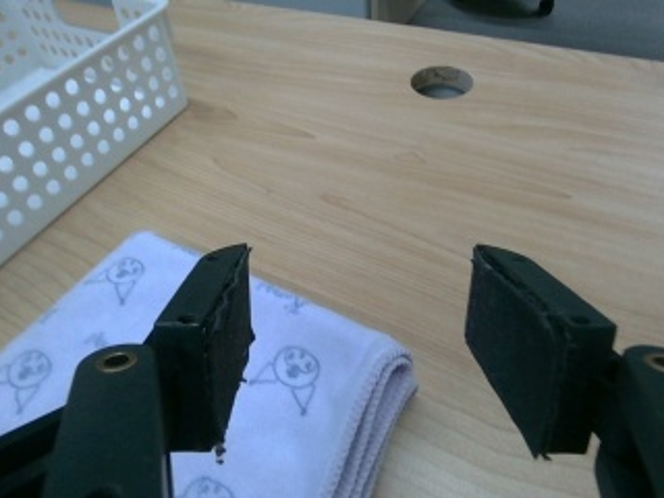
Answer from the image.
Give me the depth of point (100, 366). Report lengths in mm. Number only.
64
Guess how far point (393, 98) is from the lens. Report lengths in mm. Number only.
357
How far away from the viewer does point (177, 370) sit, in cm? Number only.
6.9
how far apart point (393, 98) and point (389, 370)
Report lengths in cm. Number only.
25.1
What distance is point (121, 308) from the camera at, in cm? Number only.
21.2
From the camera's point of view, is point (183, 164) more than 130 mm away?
yes
